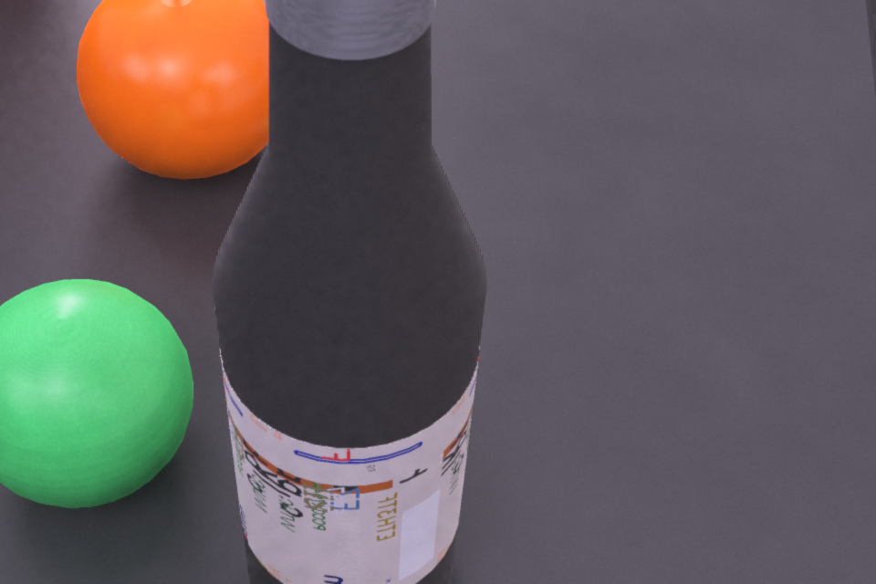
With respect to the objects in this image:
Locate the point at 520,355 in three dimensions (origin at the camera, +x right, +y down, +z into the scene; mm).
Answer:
(28, 21, 462)

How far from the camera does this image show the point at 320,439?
29.9cm

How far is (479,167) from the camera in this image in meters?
0.516

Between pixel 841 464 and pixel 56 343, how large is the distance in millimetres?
245

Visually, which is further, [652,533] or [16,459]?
[652,533]

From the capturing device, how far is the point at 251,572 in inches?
15.14

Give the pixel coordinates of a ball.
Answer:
(88, 392)

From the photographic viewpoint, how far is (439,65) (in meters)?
0.550

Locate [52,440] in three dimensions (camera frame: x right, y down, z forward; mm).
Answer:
(-104, 40, 373)

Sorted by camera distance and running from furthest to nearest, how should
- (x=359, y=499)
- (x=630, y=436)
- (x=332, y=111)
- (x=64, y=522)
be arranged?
(x=630, y=436)
(x=64, y=522)
(x=359, y=499)
(x=332, y=111)

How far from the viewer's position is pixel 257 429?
1.014 feet

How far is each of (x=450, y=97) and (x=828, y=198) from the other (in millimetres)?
148

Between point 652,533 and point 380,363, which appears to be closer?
point 380,363

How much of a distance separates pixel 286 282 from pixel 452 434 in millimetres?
67

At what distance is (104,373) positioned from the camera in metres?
0.375

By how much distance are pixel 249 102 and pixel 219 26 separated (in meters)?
0.027

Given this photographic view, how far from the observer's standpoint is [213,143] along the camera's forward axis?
1.533 ft

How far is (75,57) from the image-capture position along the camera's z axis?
0.542 m
